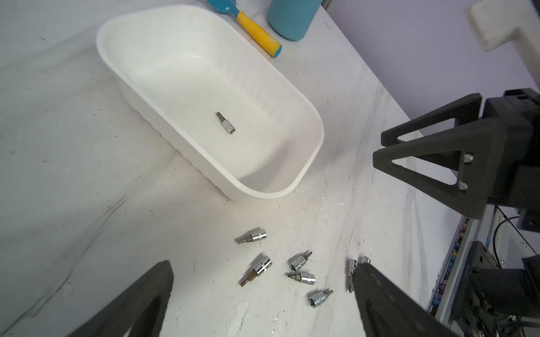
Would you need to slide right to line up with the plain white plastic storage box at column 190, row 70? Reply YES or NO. NO.
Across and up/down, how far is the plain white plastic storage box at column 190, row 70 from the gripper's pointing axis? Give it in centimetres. Move the gripper 11.2 centimetres to the left and 7.9 centimetres up.
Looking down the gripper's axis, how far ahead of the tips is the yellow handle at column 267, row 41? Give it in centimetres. I'd say 36.9 centimetres.
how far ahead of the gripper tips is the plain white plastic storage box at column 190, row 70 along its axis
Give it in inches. 9.8 inches from the fingertips.
